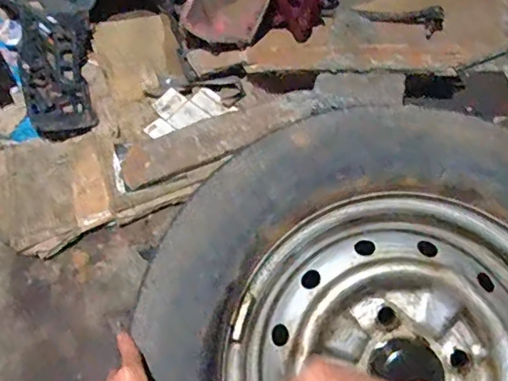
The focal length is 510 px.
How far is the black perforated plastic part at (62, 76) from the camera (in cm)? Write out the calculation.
Endpoints: (49, 15), (59, 140)
Physical size ≈ 25.8 cm
Apparent size = √((59 - 49)² + (140 - 15)²) = 125 px
Depth = focal length · physical size / apparent size = 510 · 25.8 / 125 = 105.3 cm
